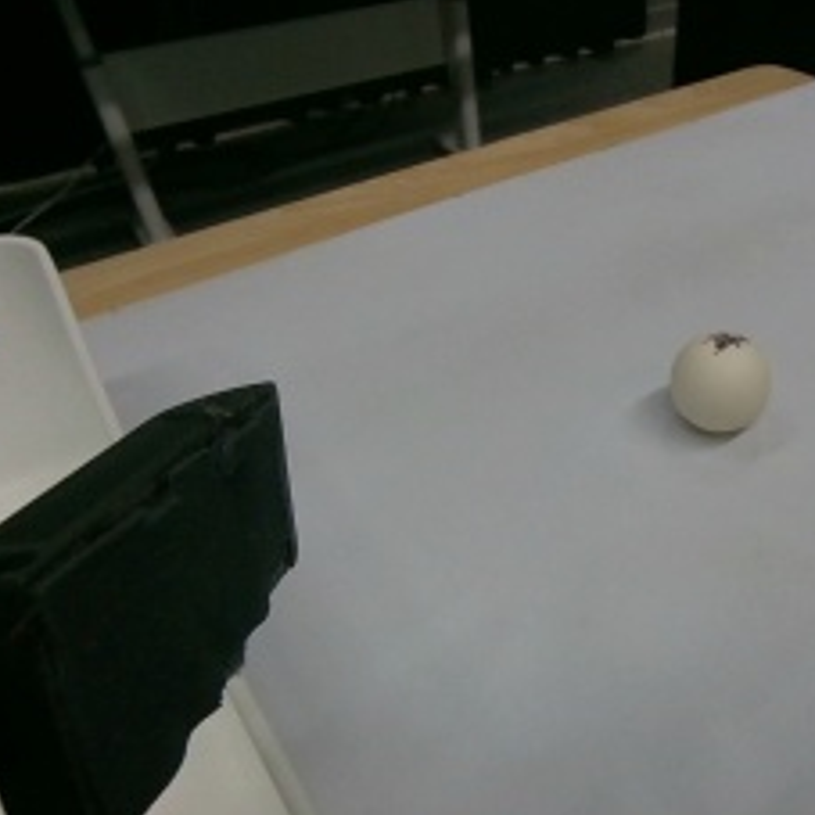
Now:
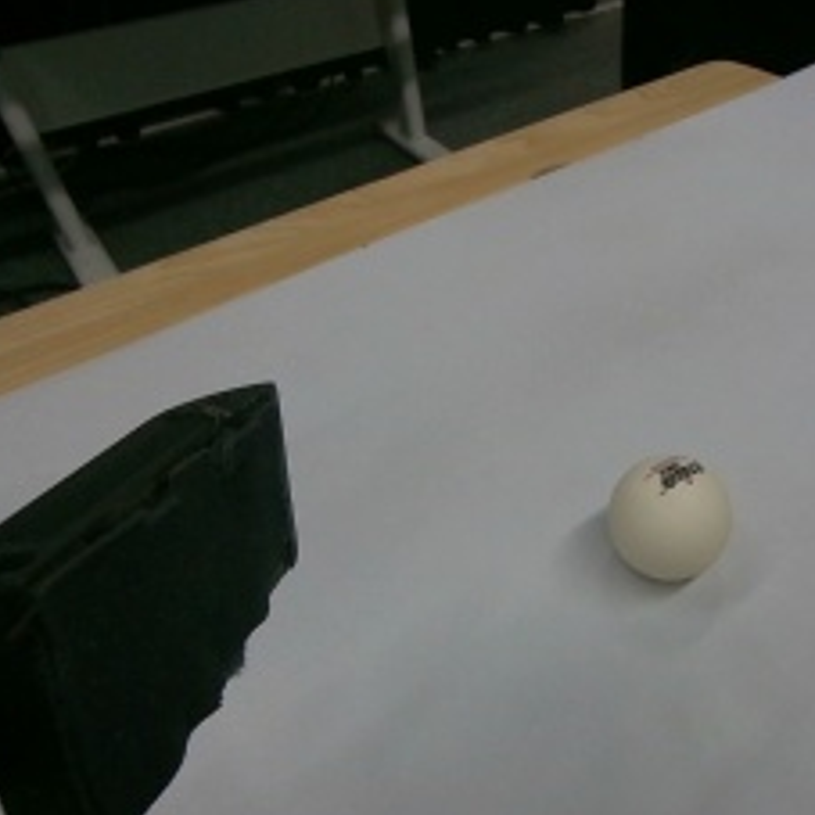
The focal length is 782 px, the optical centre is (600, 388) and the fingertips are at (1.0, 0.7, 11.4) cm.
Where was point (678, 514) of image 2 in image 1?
[729, 371]
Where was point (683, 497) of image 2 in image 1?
[733, 358]
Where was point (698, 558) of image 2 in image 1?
[745, 410]
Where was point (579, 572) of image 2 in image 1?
[643, 430]
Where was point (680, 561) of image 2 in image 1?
[730, 411]
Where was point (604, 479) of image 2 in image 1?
[661, 364]
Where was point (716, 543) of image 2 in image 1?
[758, 403]
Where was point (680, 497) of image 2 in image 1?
[730, 357]
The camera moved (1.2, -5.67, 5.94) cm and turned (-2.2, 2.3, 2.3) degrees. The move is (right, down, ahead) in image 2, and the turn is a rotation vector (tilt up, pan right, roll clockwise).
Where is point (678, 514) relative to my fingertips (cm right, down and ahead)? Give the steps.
Same point in image 1: (729, 371)
Lens distortion: small
With the camera's turn undone = (729, 371) rotated by (2.2, -2.3, -2.3) degrees = (696, 337)
Parallax in y = 337 - 514 = -177 px
Pixels from centre = 337 - 388 = -51 px
Depth = (focal length × move down - pixels from centre × move ahead) / parallax = (782 × (-5.67) - (-51) × 5.94) / (-177) = (-4433.94 - (-302.94)) / (-177) = -4131 / (-177) = 23.3 cm
Right of the camera = (x - centre x) × depth / focal length = (678 - 600) × 23.3 / 782 = 2.3 cm
Down from the camera = (y - centre y) × depth / focal length = (514 - 388) × 23.3 / 782 = 3.8 cm
From the fingertips = (right, down, depth) - fingertips = (2.3, 3.8, 23.3) - (1.0, 0.7, 11.4) = (1.3, 3.1, 11.9) cm
Would closing now pinch that exact spot? no
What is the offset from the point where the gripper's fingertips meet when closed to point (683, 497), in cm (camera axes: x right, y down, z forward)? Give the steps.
Same point in image 1: (733, 358)
Lens distortion: small
With the camera's turn undone = (733, 358) rotated by (2.2, -2.3, -2.3) degrees = (699, 323)
Parallax in y = 323 - 497 = -174 px
Pixels from centre = 323 - 388 = -65 px
Depth = (focal length × move down - pixels from centre × move ahead) / parallax = (782 × (-5.67) - (-65) × 5.94) / (-174) = (-4433.94 - (-386.1)) / (-174) = -4047.84 / (-174) = 23.3 cm
Right of the camera = (x - centre x) × depth / focal length = (683 - 600) × 23.3 / 782 = 2.5 cm
Down from the camera = (y - centre y) × depth / focal length = (497 - 388) × 23.3 / 782 = 3.2 cm
From the fingertips = (right, down, depth) - fingertips = (2.5, 3.2, 23.3) - (1.0, 0.7, 11.4) = (1.5, 2.5, 11.9) cm
Would closing now pinch that exact spot? no
